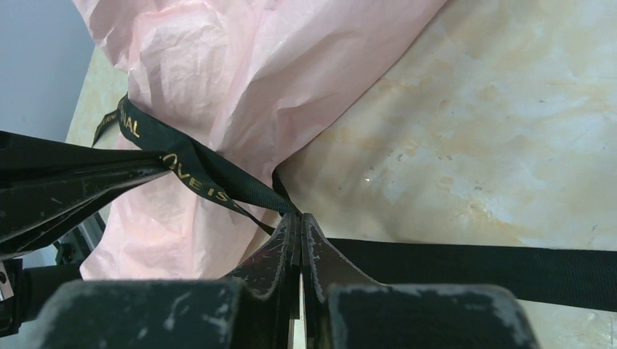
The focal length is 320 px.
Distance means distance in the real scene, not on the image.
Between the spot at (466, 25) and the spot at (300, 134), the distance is 115 millimetres.
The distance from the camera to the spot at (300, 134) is 210 millimetres.
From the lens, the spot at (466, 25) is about 176 millimetres away.
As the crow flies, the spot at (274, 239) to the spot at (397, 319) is 79 millimetres.
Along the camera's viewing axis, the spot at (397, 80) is 197 millimetres out.
